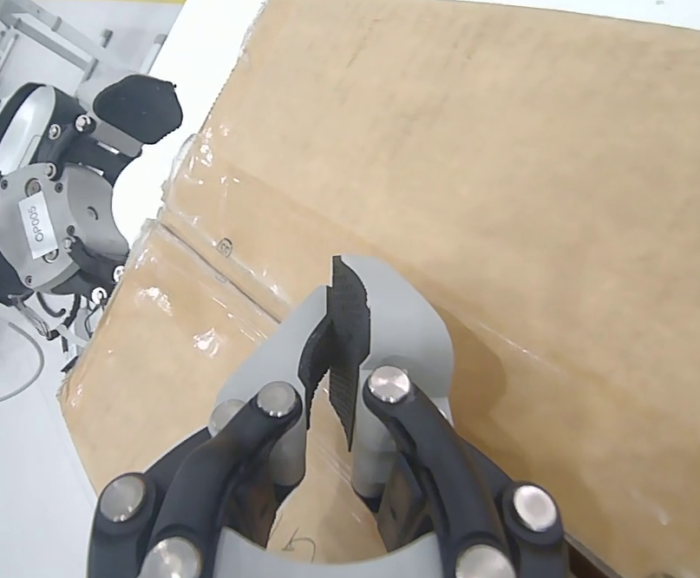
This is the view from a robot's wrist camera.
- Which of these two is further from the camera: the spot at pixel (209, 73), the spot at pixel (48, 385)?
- The spot at pixel (48, 385)
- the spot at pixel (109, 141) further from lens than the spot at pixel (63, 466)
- No
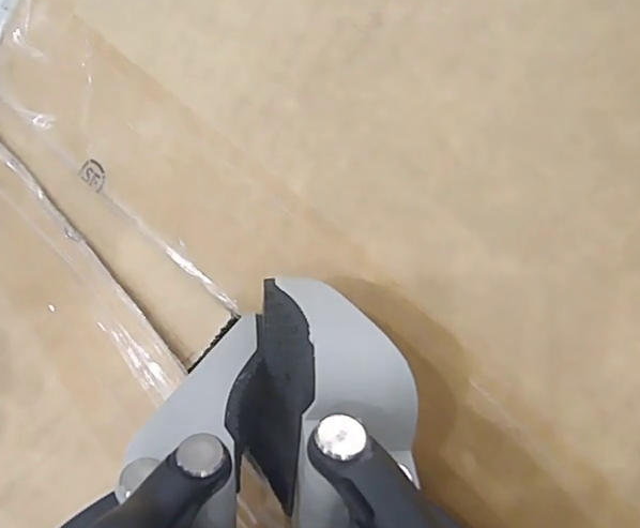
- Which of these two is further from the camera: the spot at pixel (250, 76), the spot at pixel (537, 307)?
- The spot at pixel (250, 76)
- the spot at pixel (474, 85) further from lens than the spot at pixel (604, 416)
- Yes
